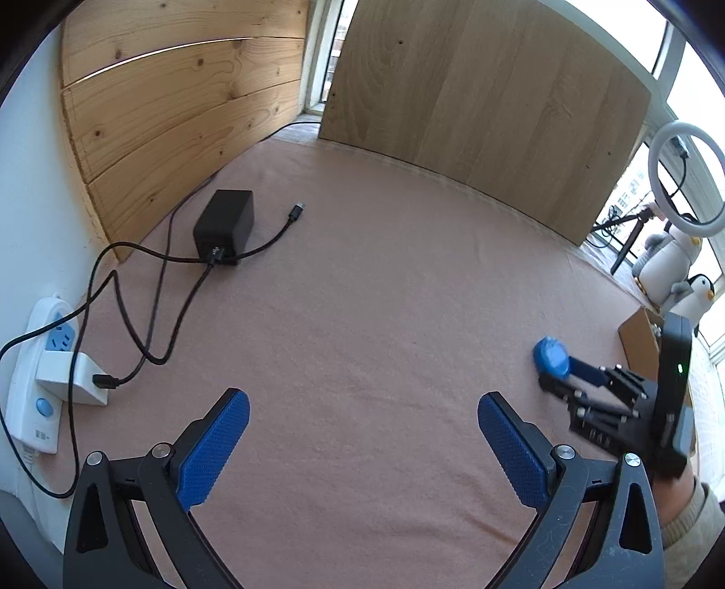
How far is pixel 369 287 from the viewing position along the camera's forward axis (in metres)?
0.229

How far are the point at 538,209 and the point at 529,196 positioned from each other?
32 millimetres

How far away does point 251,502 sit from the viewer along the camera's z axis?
0.120m

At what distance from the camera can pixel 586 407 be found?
0.540 feet

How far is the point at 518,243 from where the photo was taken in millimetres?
340

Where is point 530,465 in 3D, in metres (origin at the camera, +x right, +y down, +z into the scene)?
(0.048, 0.045, 0.061)

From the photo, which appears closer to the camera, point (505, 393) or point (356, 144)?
point (505, 393)

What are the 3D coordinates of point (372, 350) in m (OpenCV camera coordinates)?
(0.006, 0.030, 0.196)

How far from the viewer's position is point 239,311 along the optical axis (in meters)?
0.188

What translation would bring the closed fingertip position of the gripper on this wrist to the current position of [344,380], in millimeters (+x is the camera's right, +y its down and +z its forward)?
(-12, 12, 48)

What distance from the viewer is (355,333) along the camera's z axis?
201mm

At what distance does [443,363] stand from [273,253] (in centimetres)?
16.5

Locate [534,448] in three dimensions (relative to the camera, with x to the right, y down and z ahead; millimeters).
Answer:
(51, 41, 64)

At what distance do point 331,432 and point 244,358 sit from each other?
7.3 cm

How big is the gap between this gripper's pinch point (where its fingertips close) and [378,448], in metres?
0.058

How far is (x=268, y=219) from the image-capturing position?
9.83 inches

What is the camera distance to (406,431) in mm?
167

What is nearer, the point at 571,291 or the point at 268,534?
the point at 268,534

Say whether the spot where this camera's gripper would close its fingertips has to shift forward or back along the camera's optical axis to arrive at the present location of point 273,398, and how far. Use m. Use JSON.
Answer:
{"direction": "forward", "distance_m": 0.030}

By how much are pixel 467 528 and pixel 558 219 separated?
535mm

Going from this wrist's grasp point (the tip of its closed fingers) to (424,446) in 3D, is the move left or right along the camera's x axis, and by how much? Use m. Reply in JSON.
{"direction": "right", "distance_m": 0.040}

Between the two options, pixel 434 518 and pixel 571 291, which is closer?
pixel 434 518

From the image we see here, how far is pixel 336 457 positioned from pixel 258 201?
24.9 centimetres

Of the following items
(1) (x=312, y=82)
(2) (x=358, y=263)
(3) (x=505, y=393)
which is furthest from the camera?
(1) (x=312, y=82)

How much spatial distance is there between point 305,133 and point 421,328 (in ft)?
1.260

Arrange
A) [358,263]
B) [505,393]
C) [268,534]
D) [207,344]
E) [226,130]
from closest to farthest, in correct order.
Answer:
[268,534] → [207,344] → [505,393] → [358,263] → [226,130]

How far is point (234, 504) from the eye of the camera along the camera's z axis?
117 mm
